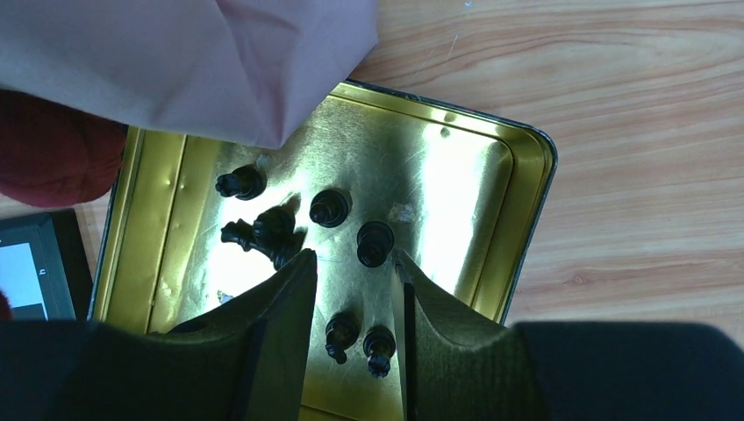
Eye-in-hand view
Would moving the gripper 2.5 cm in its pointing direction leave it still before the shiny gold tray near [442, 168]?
Yes.
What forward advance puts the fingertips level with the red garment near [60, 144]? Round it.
1 cm.
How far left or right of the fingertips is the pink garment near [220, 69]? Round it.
Left 3 cm.
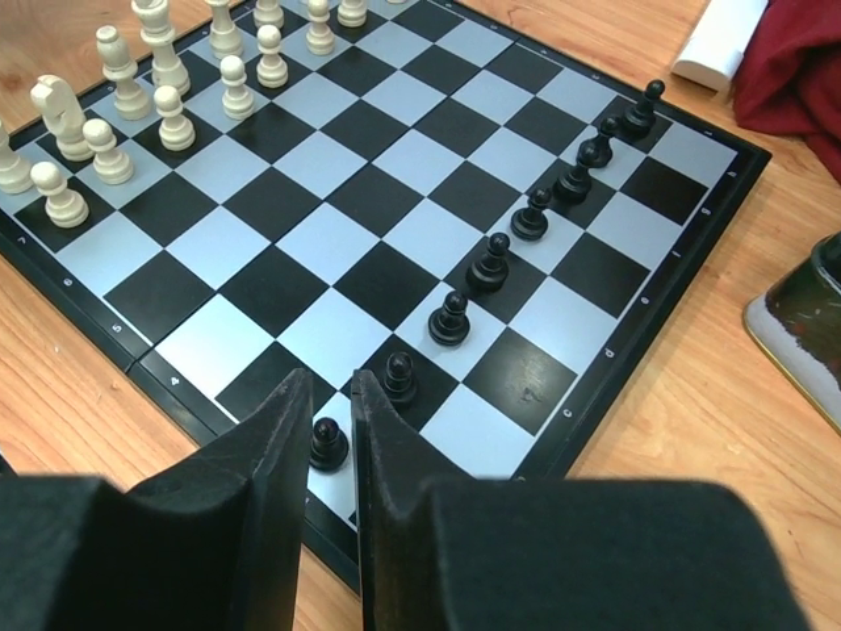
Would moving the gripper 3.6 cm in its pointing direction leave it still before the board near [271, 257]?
Yes.
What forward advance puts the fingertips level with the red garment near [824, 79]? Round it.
19 cm.
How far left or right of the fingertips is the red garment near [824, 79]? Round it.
Right 24 cm.
